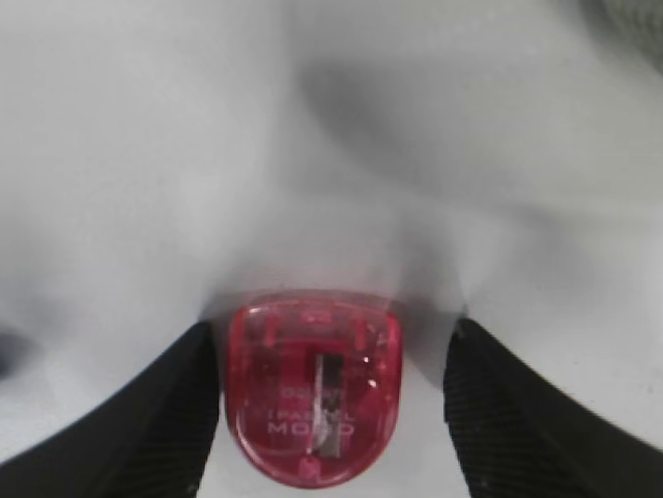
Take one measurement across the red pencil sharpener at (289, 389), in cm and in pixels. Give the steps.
Actual size: about 3.6 cm
Opposite edges: (225, 388), (399, 392)
Size in the image = sqrt((399 - 225)^2 + (392 - 388)^2) = 174 px
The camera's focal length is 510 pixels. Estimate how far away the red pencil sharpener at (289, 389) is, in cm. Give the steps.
Depth = focal length * actual size / size in the image = 510 * 3.6 / 174 = 10.6 cm
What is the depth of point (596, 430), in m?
0.074
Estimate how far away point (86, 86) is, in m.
0.101
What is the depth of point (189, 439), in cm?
9.8
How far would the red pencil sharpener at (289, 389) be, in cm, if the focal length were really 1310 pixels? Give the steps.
Depth = focal length * actual size / size in the image = 1310 * 3.6 / 174 = 27.1 cm
